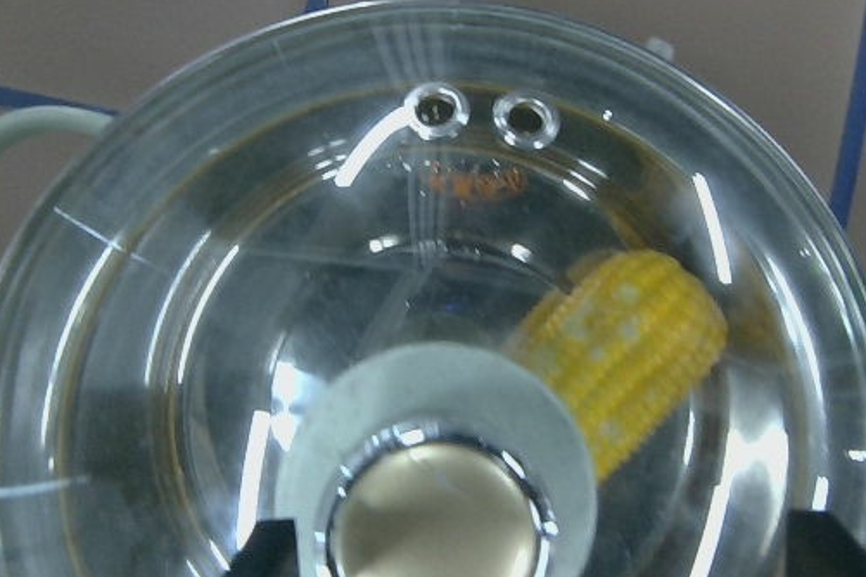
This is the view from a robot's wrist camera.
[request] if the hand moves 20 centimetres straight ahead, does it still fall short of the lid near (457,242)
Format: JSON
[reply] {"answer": false}
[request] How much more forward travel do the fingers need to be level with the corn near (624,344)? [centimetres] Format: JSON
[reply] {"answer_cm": 9.1}
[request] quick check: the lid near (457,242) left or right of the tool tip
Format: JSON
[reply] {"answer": "left"}
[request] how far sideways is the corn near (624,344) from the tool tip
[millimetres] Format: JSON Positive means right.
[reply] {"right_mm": 34}
